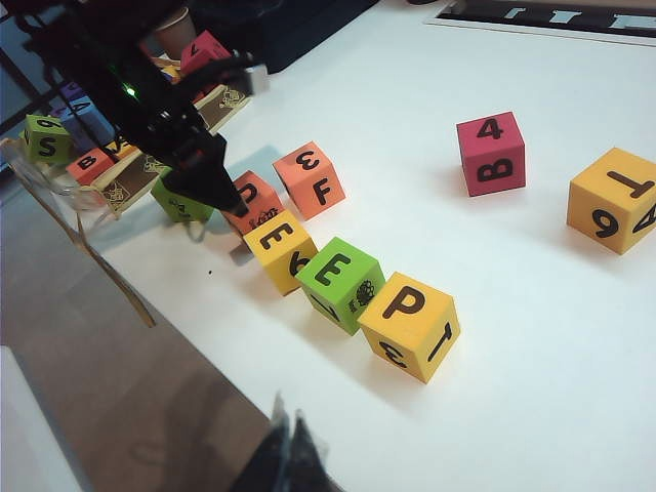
Along the tool's pointing axis, how far past the tip is the yellow cube at (611,207) (centimeters)? Round it. Write numbers in words. Answer: Twenty-five centimetres.
how far is the green cube at (340,281) away from the gripper tips
Answer in centimeters. Round it. Write numbers in words. Answer: Twenty-seven centimetres.
How far should you strafe to line up with the yellow cube at (611,207) (centimeters)? Round it. Write numbers in words. Answer: Twenty-one centimetres right.
